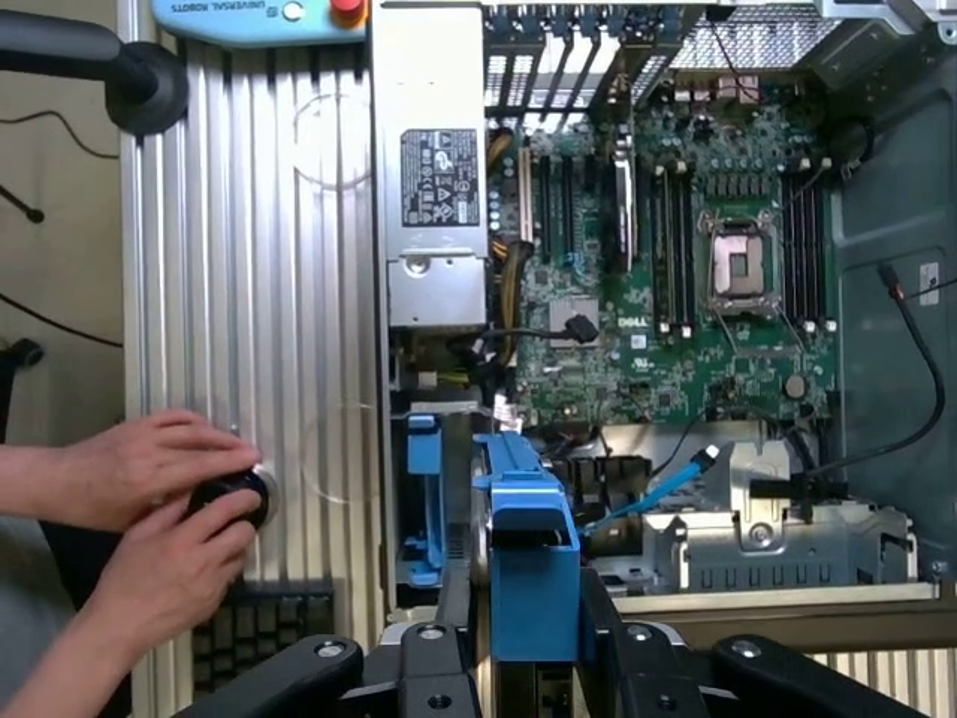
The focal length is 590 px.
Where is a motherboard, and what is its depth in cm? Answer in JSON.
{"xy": [679, 232], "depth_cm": 53.6}
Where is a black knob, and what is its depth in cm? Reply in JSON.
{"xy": [254, 479], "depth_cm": 51.9}
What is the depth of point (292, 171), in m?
0.55
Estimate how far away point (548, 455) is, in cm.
52.2
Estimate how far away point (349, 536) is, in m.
0.55
